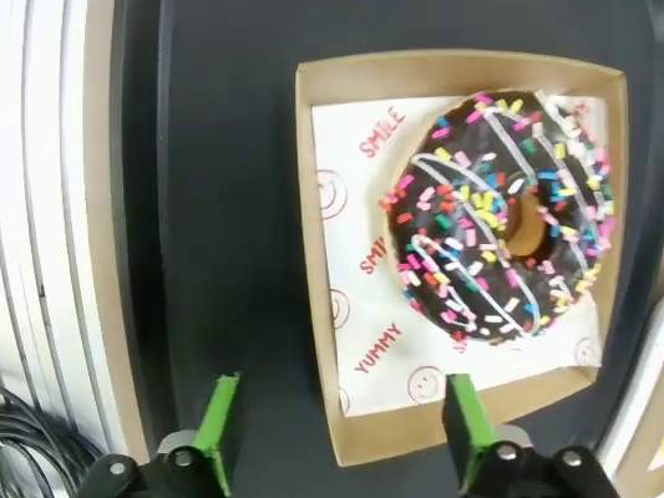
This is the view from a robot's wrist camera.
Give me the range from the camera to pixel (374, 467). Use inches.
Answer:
8.3
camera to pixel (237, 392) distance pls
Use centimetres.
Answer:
12.7
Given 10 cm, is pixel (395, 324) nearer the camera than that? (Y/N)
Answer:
N
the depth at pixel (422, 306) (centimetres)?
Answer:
15.4
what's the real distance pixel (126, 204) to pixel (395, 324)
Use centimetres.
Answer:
11.1
